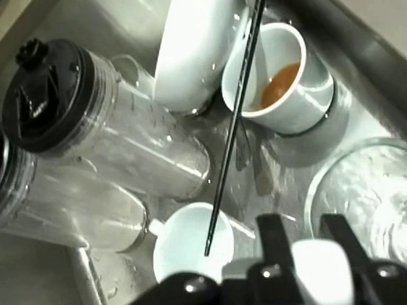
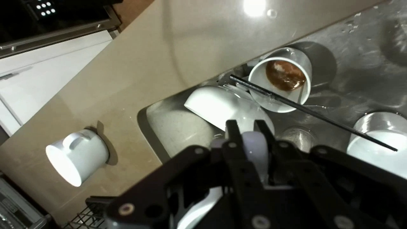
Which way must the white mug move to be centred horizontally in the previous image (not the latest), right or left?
left
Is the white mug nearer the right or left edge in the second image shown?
left
